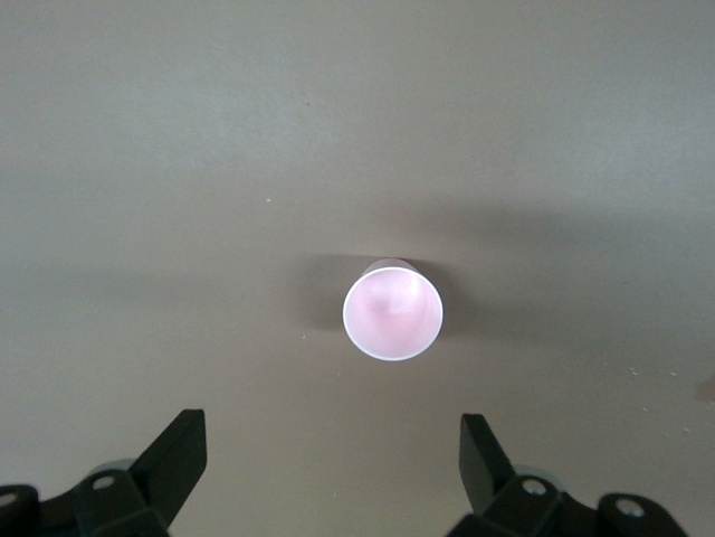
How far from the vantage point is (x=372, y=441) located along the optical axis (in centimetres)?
46.2

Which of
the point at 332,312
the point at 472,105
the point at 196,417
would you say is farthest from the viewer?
the point at 332,312

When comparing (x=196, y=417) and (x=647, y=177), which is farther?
(x=647, y=177)

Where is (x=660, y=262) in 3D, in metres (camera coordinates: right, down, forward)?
(0.282, -0.010, 0.404)

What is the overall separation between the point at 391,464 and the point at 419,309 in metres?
0.19

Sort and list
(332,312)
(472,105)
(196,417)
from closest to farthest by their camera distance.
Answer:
(196,417) → (472,105) → (332,312)

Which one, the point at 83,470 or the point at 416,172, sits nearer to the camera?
the point at 416,172

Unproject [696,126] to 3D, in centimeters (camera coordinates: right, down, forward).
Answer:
(29.2, -12.7, 37.4)

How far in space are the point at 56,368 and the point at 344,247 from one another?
33.4cm

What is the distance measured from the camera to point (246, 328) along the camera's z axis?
1.428 feet

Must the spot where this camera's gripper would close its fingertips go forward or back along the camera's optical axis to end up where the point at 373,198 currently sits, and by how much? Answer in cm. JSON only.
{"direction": "forward", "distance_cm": 23.5}

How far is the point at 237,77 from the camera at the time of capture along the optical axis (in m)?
0.38

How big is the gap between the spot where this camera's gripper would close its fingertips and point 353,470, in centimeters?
34.3

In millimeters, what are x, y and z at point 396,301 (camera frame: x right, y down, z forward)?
(34, 27, 420)

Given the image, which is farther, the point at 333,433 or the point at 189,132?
the point at 333,433

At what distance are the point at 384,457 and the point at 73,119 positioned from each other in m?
0.45

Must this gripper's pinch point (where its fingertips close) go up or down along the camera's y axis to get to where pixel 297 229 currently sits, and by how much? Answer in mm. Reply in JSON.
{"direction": "up", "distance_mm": 103}

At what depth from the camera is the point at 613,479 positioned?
0.46 m

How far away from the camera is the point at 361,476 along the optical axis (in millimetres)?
473

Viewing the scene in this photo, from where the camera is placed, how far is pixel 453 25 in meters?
0.36

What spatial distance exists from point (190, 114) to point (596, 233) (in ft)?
1.27

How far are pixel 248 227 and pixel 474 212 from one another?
0.21m

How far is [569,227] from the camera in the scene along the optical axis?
0.40 meters

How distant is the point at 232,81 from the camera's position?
0.38 metres

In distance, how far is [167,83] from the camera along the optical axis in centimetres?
38.1

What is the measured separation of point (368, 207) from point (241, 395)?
236 millimetres

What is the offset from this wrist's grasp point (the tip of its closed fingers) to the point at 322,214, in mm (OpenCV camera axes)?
(-26, -117, 240)
